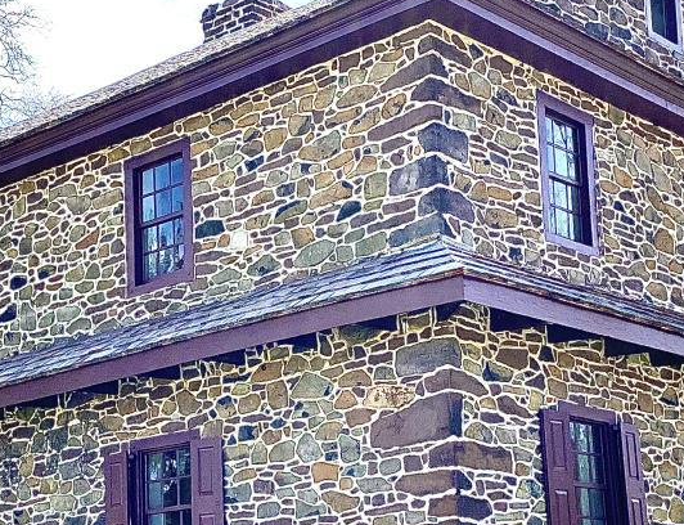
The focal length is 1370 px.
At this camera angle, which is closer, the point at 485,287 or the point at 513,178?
the point at 485,287

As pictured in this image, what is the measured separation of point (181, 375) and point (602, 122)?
187 inches

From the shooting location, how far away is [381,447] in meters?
10.8

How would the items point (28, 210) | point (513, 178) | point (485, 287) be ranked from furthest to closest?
point (28, 210)
point (513, 178)
point (485, 287)

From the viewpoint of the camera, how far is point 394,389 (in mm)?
10851

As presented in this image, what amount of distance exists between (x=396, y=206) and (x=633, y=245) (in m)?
3.15

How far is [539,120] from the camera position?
1265 cm

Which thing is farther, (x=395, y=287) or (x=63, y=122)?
(x=63, y=122)

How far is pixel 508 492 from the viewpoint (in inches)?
424

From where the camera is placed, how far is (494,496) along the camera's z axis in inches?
419

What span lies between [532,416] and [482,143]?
2362 mm

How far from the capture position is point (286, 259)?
1214 cm

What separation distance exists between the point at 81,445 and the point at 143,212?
7.92 ft

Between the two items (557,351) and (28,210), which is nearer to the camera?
(557,351)

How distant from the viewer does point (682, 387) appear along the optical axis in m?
13.3

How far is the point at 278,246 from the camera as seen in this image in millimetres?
12242

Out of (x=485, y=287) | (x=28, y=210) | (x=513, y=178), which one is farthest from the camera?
(x=28, y=210)

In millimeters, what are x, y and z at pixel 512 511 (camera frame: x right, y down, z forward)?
(1338, 1952, 10748)

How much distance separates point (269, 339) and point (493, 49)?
3317 mm

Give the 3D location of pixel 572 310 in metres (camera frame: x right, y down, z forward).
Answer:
(1.85, 0.40, 11.19)

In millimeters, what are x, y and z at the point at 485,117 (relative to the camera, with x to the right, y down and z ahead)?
(1214, -1222, 11985)

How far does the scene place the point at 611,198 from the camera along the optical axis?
43.9 ft

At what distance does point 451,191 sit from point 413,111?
75 centimetres
